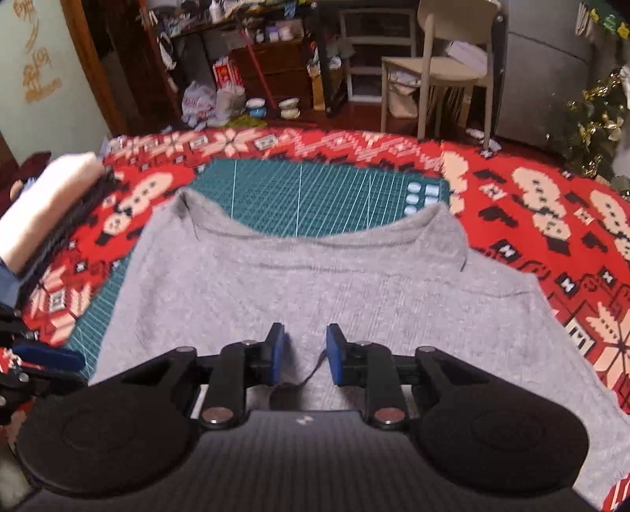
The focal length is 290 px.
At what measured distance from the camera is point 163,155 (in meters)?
0.427

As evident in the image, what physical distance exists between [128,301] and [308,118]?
5.396 ft

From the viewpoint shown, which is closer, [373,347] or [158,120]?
[373,347]

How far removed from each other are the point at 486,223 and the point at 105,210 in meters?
0.472

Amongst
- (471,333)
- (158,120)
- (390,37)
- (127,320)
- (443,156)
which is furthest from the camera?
(158,120)

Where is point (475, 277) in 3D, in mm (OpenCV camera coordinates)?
(123, 13, 184)

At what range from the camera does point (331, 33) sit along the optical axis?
53.50 inches

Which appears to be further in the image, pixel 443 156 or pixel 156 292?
pixel 443 156

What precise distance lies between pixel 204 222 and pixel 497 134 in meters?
1.589

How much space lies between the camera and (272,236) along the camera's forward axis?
233 millimetres

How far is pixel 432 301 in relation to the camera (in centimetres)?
17.7

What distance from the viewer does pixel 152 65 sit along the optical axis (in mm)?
1707

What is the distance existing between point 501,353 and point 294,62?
1.802 m

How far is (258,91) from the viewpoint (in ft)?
5.520

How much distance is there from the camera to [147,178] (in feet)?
1.260

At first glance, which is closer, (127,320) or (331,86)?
(127,320)

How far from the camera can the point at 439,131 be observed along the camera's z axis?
4.284 ft

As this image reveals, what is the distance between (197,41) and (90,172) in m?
2.300

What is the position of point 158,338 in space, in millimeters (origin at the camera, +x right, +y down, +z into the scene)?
(-106, 58, 188)

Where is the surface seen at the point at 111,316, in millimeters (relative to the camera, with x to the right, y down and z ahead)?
(-176, 53, 222)

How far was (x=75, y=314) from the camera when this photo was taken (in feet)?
0.760

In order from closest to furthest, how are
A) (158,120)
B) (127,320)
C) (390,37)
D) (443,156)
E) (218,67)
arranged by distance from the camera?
(127,320)
(443,156)
(390,37)
(218,67)
(158,120)

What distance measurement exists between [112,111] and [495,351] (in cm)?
208.0
